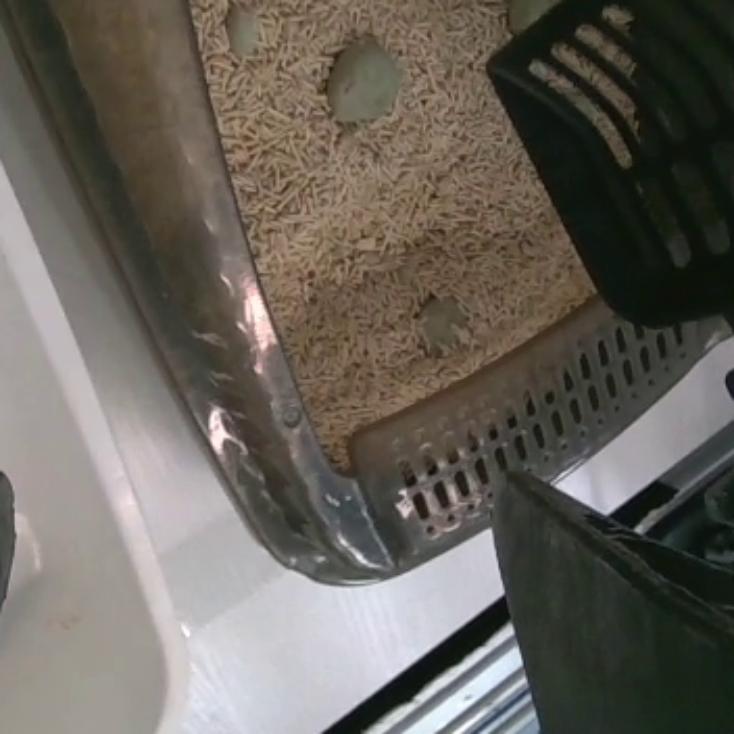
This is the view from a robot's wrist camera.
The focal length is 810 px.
> Suppose a check flags an error unless the black slotted scoop at pixel <653, 94> sits right of the gripper from the camera's view. Would the check pass?
yes
> Should an alarm that triggers when the black slotted scoop at pixel <653, 94> is right of the gripper in the camera view stay silent?
no
